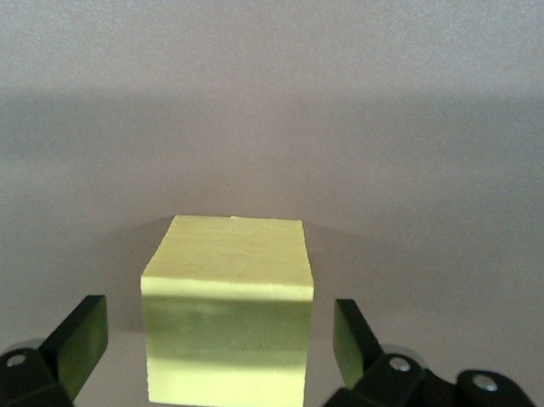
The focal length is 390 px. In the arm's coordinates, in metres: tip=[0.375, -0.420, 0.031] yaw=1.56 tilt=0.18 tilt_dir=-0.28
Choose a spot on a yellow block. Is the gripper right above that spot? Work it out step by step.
Yellow block: at (227, 307)
Spot straight below the gripper: (220, 318)
Offset right in the image ≈ 0.006 m
Offset up in the image ≈ 0.020 m
Image right, in the arm's axes = (cos(yaw), sin(yaw)) = (cos(1.56), sin(1.56)) = (0.011, 1.000)
Image up, in the arm's axes = (-sin(yaw), cos(yaw)) = (-1.000, 0.011)
Move = offset right × image right + offset up × image up = 0.006 × (0.011, 1.000) + 0.020 × (-1.000, 0.011) = (-0.020, 0.006) m
Target = tip + move = (0.375, -0.420) + (-0.020, 0.006) = (0.355, -0.414) m
Distance to move = √((-0.020)² + 0.006²) = 0.021 m
Lined up (within 0.02 m)? 0.021 ≥ 0.02, so no
